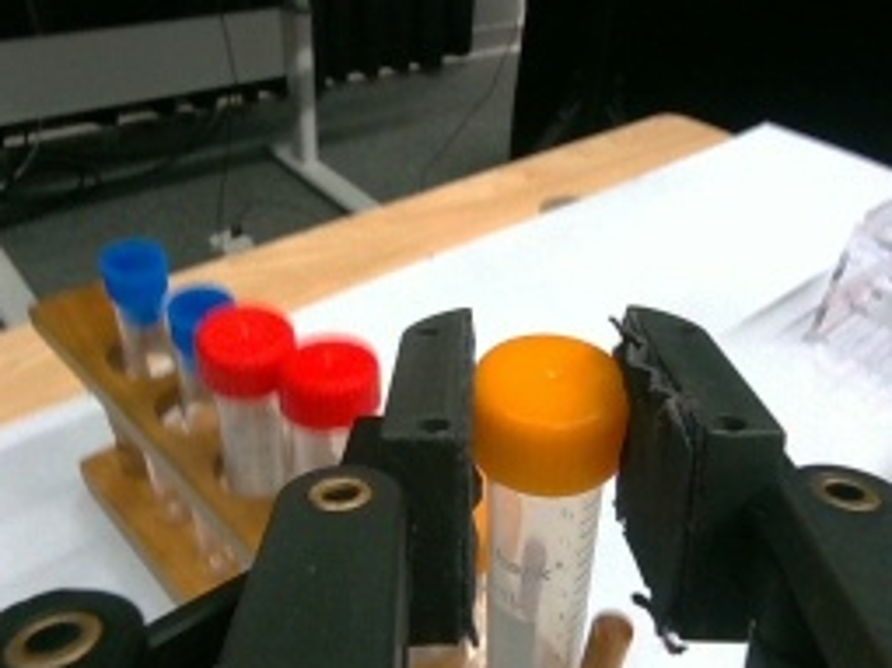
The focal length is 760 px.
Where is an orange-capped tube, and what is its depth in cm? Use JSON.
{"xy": [550, 389], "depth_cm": 9.1}
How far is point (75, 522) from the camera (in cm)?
28.0
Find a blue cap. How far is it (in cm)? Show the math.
Position in the image: (134, 257)
Endpoints: (132, 239), (132, 323)
Size in the image = 323 - 239 = 84 px
True size ≈ 2.3 cm
Distance from the camera = focal length · true size / size in the image = 760 · 2.3 / 84 = 20.8 cm
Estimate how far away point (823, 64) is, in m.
1.17
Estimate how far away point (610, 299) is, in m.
0.43
